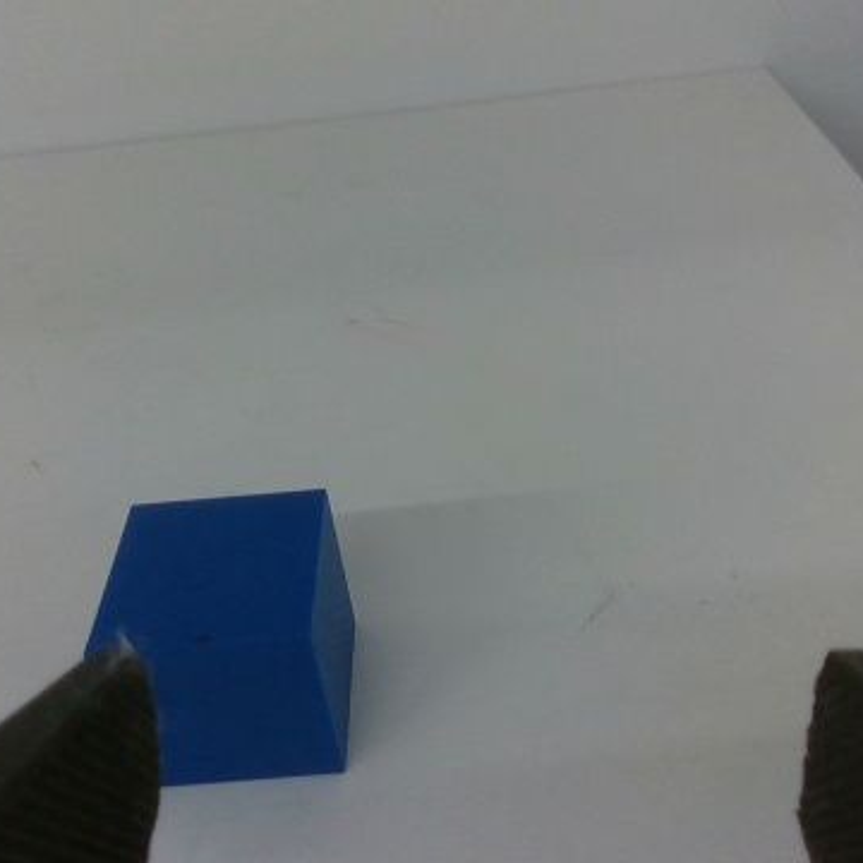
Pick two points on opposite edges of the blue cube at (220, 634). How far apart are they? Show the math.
Actual span ≈ 7.0 cm
Edges: (209, 500), (232, 780)
Apparent span = √((232 − 209)² + (780 − 500)²) = 281 px
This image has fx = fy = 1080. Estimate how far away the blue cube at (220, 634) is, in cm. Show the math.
Depth = focal length × actual span ÷ apparent span = 1080 × 7.0 ÷ 281 = 26.9 cm
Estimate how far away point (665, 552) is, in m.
0.32
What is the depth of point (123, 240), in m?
0.52
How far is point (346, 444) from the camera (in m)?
0.38
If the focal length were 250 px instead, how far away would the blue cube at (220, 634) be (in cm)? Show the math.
Depth = focal length × actual span ÷ apparent span = 250 × 7.0 ÷ 281 = 6.2 cm
